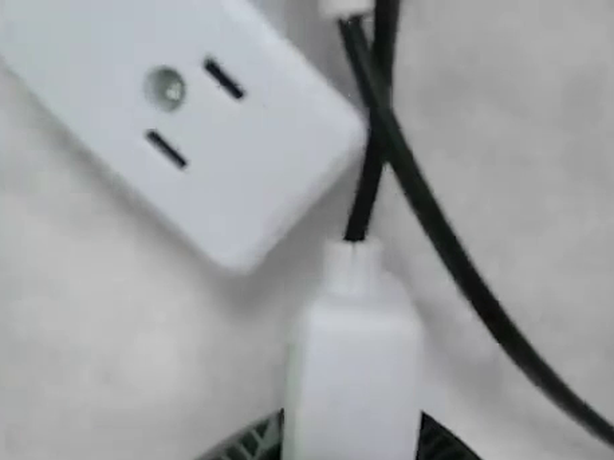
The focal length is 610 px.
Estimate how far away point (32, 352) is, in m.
0.106
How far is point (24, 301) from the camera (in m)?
0.102
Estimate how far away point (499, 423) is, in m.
0.115
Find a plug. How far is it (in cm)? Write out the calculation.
Pixel: (350, 389)
Edge pixels: (285, 409), (420, 418)
Apparent size = sqrt((420 - 285)**2 + (418 - 409)**2) = 135 px
True size ~ 2.1 cm
Distance = focal length * true size / apparent size = 610 * 2.1 / 135 = 9.5 cm
